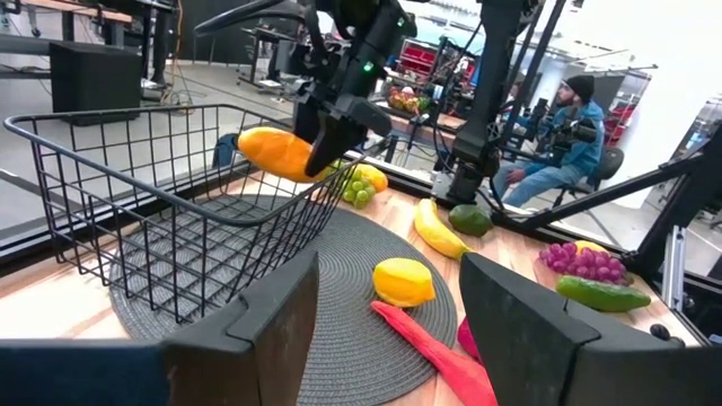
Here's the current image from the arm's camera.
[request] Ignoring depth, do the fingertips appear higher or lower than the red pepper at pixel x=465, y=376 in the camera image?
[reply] higher
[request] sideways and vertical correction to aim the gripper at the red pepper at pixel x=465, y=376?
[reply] right by 7.8 centimetres, then down by 19.2 centimetres
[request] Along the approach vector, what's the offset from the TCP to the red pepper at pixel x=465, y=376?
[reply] 15.1 centimetres
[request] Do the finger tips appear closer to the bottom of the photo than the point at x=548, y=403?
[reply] no
